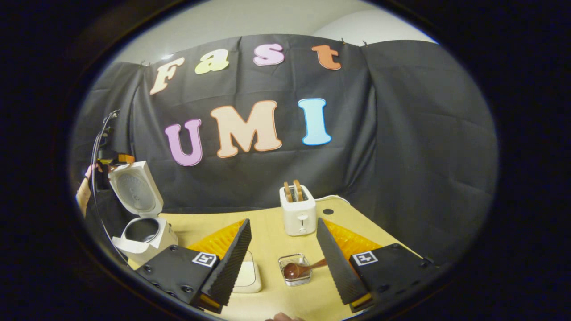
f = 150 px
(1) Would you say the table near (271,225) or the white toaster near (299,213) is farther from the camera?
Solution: table
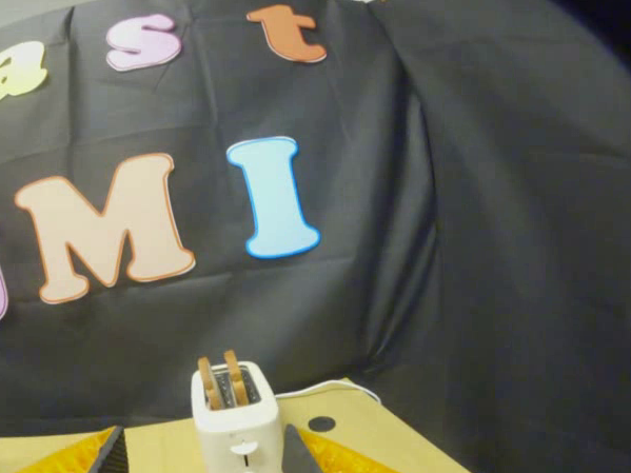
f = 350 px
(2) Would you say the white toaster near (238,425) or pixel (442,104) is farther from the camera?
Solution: pixel (442,104)
